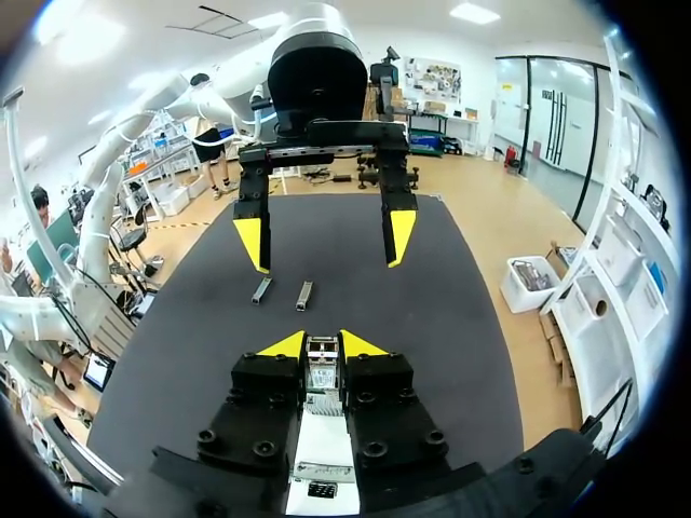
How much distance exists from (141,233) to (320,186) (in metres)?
1.963

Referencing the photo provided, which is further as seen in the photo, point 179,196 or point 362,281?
point 179,196

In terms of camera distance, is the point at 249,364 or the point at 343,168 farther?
the point at 343,168

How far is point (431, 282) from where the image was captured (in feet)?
1.247

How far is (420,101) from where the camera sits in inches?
112.57

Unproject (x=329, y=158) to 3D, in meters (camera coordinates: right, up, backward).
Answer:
(-0.001, 0.080, -0.183)

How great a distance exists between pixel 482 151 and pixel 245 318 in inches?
173.27

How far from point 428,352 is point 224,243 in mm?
498

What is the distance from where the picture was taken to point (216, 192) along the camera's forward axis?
2759 millimetres

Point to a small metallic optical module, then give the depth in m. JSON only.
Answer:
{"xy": [322, 376], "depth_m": 0.101}

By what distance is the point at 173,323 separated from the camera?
13.40 inches

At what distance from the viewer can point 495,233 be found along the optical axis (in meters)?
1.592

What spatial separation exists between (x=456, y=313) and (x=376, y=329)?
137mm

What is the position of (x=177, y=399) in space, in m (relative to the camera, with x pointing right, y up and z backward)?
(-0.228, -0.221, -0.227)

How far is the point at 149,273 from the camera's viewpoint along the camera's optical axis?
1.665 metres

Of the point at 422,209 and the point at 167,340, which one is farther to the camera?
the point at 422,209

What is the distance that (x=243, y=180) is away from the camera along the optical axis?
0.161 meters

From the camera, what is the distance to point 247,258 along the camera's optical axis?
1.554 feet
